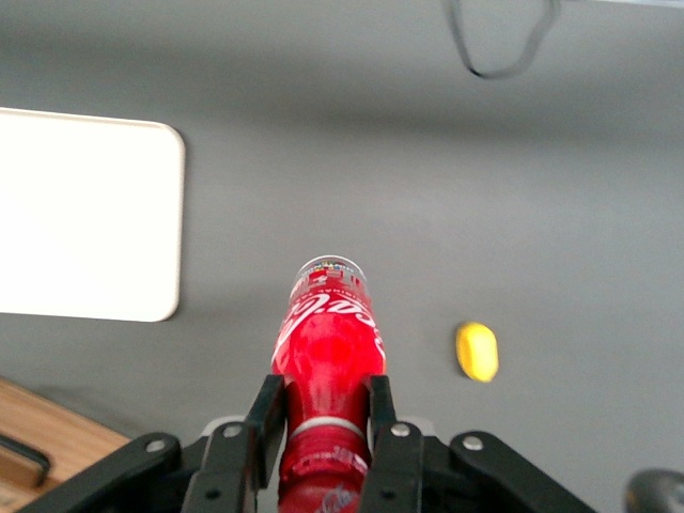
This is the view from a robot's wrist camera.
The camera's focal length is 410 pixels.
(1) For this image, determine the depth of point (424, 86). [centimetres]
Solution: Somewhere near 55.3 cm.
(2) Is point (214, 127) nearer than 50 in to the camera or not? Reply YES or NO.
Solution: YES
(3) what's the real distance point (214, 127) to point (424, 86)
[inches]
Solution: About 11.3 in apart.
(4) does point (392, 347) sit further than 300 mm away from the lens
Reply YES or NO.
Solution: YES
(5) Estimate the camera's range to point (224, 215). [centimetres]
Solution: 55.6 cm.
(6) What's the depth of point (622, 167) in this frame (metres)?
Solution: The camera is 0.585 m from point (622, 167).
